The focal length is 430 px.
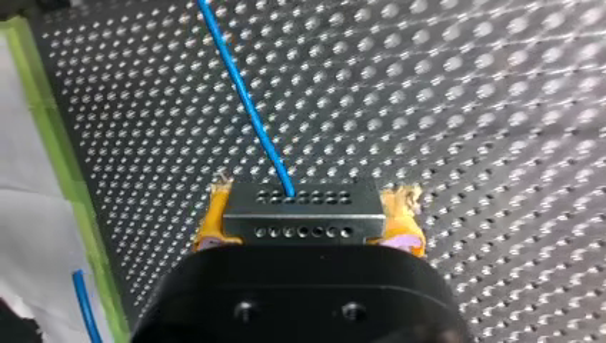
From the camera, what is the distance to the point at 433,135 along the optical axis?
0.320 metres

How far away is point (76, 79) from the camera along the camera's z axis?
464mm

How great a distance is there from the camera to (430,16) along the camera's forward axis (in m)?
0.291

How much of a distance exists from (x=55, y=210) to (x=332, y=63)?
454 millimetres

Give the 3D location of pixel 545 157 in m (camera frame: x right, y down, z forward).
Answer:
(0.166, -0.013, 0.292)

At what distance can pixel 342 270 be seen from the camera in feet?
0.266

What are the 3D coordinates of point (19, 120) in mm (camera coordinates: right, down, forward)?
(-354, -70, 538)

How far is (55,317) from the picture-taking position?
0.703 m

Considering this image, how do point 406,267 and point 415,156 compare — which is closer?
point 406,267

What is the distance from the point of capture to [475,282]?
1.143 feet

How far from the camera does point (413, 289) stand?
3.03 inches

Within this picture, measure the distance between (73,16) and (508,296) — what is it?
1.569 ft

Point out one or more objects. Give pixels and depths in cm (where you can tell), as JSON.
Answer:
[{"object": "small grey connector", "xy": [300, 212], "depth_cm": 11.5}, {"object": "blue cable", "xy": [246, 100]}, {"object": "green tape strip", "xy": [60, 156], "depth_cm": 52.7}]

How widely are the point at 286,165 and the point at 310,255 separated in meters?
0.304

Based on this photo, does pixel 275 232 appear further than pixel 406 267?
Yes

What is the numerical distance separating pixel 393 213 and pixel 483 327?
29.2 centimetres

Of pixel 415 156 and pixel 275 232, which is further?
pixel 415 156

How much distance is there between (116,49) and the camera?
424 millimetres
